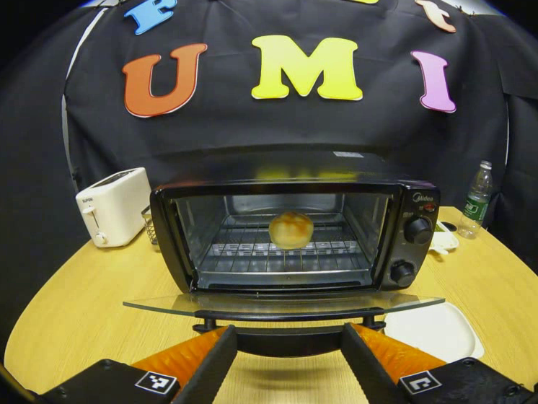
(1) If you cut the picture in two and binned the half without the part of the white plate located at (431, 328), which half, right or left, did you bin?
A) right
B) left
Solution: B) left
(2) Suppose the arm on whichever side of the frame is closer handles the white toaster. Is that the left-side arm?
A) no
B) yes
Solution: B) yes
